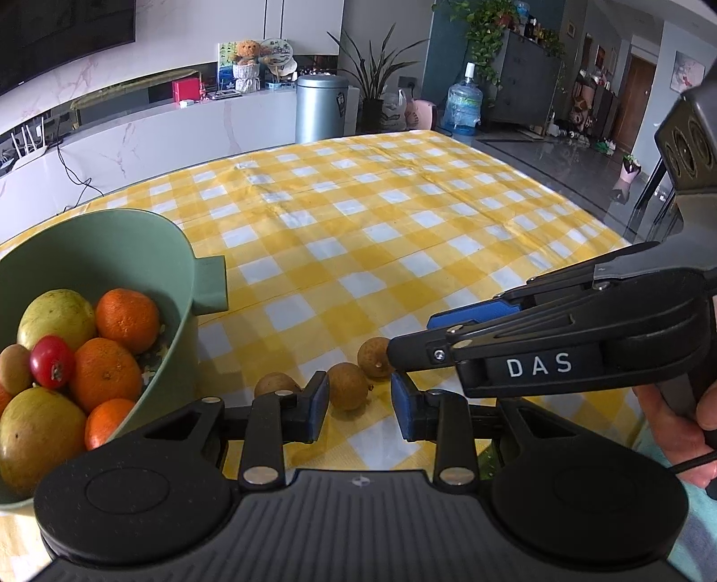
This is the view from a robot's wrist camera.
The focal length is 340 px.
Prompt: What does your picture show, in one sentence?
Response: It shows black gripper jaws near small round brown fruits on a checked tablecloth, with a green container of fruit to the left and a hand-held black device to the right.

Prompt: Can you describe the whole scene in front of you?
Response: A table covered with a yellow and white checked cloth has a green container of fruit on the left and a few small round brown fruits near my gripper's jaws. On the right, a hand holds another black gripper device marked DAS. Behind the table is a room with a metal bin, potted plants, a large blue water bottle and a shiny dark floor.

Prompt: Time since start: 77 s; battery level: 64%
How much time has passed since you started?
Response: 77 seconds have passed since I started.

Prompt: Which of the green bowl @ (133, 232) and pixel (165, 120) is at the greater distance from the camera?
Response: pixel (165, 120)

